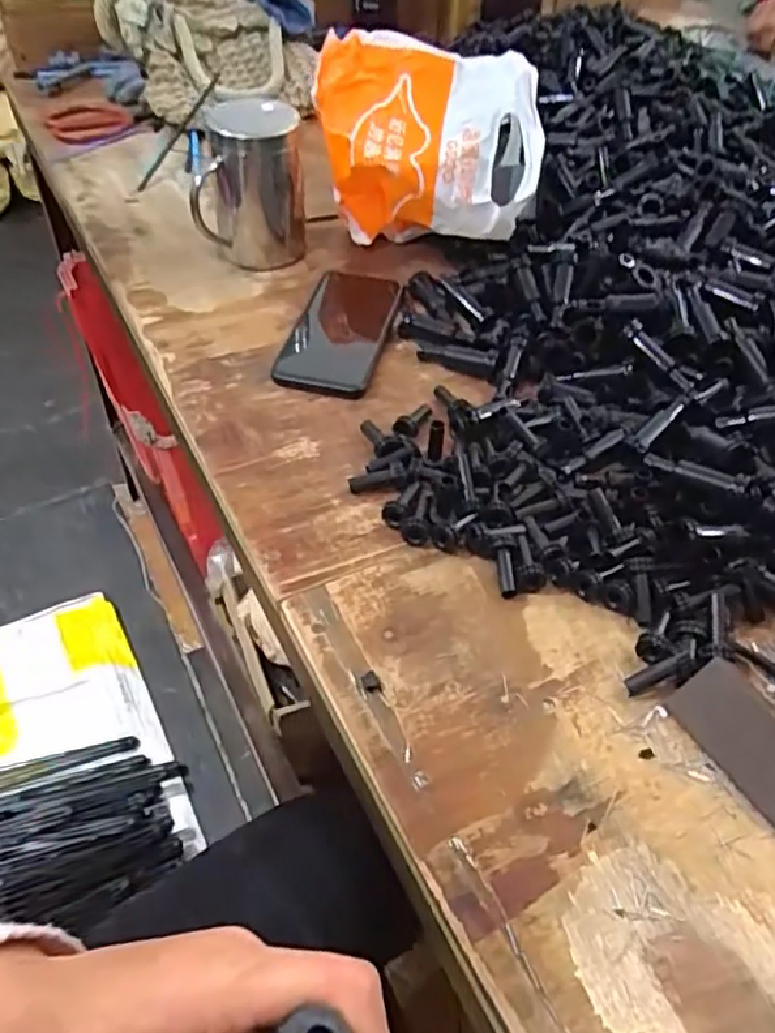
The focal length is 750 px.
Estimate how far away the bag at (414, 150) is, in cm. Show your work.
Edge pixels: (323, 136), (544, 136)
Physical span ≈ 19.8 cm
Apparent span = 544 − 323 = 221 px
Distance from the camera = focal length × physical span / apparent span = 750 × 19.8 / 221 = 67.2 cm
